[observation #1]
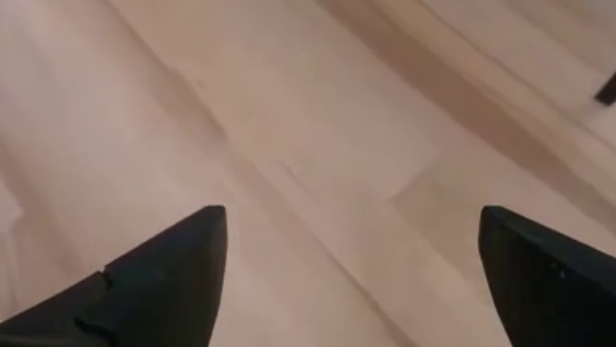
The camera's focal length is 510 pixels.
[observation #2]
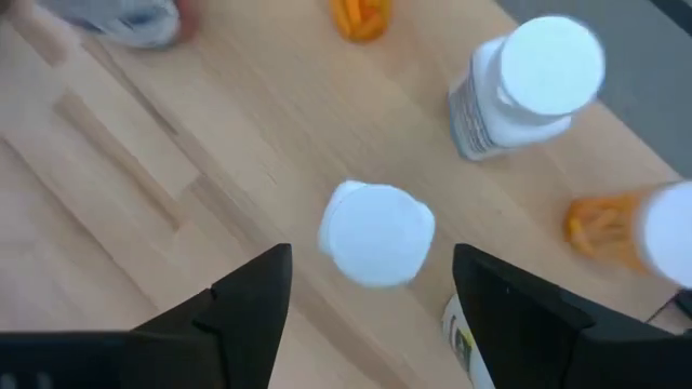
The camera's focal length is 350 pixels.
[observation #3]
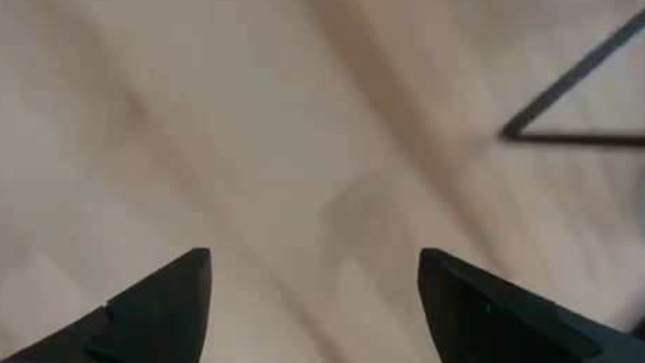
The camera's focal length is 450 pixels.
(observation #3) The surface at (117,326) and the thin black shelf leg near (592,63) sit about 39.8 cm from each other.
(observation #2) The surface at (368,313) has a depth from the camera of 22.0 cm.
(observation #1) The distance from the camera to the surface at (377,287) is 30.7 cm.
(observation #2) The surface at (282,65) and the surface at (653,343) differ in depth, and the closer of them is the surface at (653,343).
